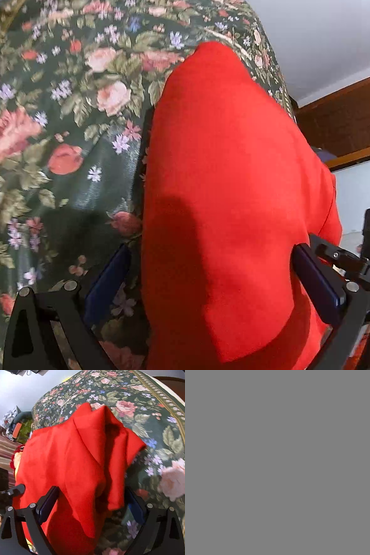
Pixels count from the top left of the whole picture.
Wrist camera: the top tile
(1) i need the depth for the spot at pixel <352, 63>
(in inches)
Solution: 40.8 in
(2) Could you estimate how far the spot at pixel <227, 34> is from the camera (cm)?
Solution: 27.8 cm
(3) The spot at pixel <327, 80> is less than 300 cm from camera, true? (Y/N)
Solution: Y
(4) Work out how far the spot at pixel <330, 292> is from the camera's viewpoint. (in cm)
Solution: 5.4 cm
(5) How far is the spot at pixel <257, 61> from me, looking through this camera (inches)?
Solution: 13.7 in
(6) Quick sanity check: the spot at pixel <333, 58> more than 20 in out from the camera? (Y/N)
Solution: Y
